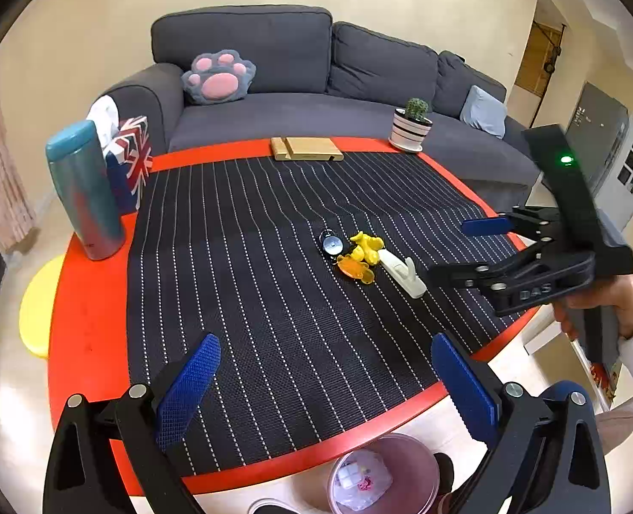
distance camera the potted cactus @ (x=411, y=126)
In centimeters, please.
Approximately 51.2 centimeters
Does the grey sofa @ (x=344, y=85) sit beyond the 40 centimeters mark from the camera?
Yep
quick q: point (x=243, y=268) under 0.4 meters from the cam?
Yep
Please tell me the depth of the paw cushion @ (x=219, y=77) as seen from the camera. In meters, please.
Approximately 0.741 meters
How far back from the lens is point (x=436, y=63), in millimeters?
Approximately 1063 millimeters
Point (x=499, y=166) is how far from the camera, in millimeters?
Approximately 1052 millimeters
